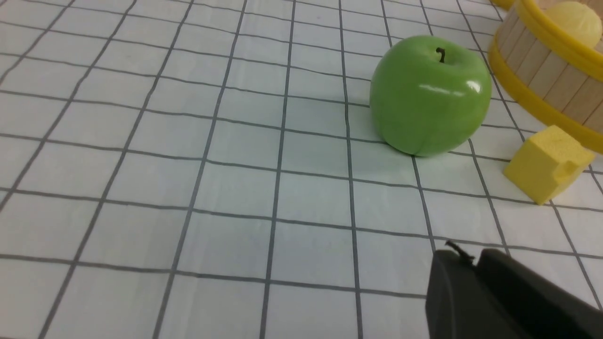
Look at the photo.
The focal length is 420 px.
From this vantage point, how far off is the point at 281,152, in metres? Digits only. 0.290
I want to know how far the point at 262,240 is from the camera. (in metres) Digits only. 0.241
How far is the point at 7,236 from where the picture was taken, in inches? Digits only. 8.6
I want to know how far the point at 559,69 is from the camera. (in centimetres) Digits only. 34.3
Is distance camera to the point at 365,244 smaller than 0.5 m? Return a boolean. true
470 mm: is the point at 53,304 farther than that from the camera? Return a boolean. false
